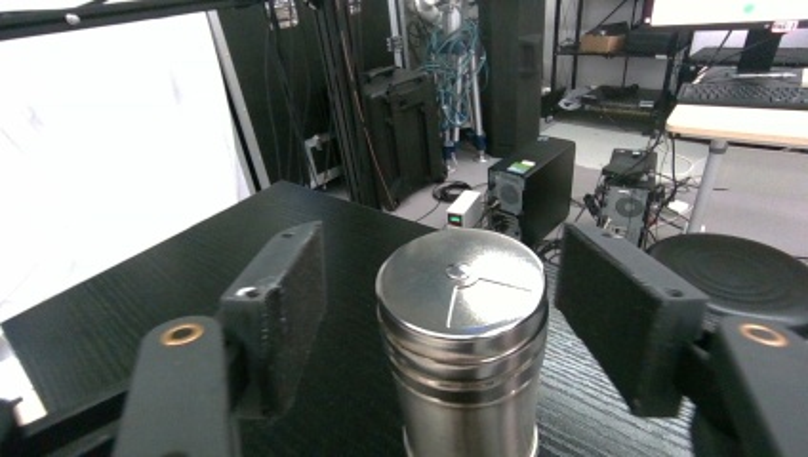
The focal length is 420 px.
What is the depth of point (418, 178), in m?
2.163
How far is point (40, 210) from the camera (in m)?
1.338
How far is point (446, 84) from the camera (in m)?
2.175
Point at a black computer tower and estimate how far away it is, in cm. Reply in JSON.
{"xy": [532, 179], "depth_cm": 154.5}
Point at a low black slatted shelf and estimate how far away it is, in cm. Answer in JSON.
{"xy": [122, 315], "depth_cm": 22.7}
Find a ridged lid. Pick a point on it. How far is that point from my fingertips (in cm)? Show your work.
Where the fingertips would meet: at (436, 251), depth ≈ 11.2 cm
Ridged lid: at (462, 351), depth ≈ 8.6 cm
Ahead = object depth − fingertip depth = 8.6 − 11.2 = -2.6 cm
Right of the fingertips ≈ 0.3 cm
Down from the fingertips ≈ 1.9 cm
Distance = √(ahead² + right² + down²) = √((-2.6)² + 0.3² + 1.9²) = 3.2 cm
